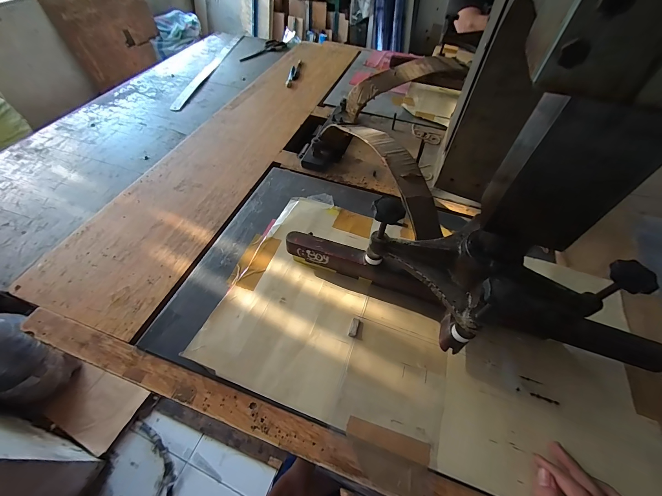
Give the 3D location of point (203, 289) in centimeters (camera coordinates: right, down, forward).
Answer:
(-18.6, 6.0, 42.2)

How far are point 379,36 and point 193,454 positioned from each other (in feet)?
9.745

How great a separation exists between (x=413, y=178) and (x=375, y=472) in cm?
36.1

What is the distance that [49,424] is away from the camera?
1011 mm

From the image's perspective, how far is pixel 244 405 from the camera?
1.106ft

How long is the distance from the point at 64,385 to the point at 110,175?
97.5 centimetres

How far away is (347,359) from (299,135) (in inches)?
20.64

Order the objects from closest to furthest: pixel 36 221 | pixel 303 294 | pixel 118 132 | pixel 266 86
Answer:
1. pixel 303 294
2. pixel 36 221
3. pixel 118 132
4. pixel 266 86

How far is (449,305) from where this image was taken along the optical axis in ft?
1.036

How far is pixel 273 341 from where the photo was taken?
1.238 feet

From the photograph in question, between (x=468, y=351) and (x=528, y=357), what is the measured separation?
0.255 ft

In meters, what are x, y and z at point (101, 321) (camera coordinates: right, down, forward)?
(-0.308, 0.098, 0.388)

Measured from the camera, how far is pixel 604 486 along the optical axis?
11.26 inches

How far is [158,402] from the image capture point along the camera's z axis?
3.536 ft

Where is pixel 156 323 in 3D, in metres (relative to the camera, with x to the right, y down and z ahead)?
(-0.235, 0.101, 0.388)

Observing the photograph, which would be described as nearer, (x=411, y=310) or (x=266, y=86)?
(x=411, y=310)

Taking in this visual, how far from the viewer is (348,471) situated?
306 mm

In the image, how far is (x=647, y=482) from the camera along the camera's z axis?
297 mm

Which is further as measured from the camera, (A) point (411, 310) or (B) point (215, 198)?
(B) point (215, 198)

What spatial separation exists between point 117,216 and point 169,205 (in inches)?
3.29

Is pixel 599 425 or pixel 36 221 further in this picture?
pixel 36 221

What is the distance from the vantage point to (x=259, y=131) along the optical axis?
685 millimetres

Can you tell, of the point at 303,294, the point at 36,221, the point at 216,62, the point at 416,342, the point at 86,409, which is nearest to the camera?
the point at 416,342
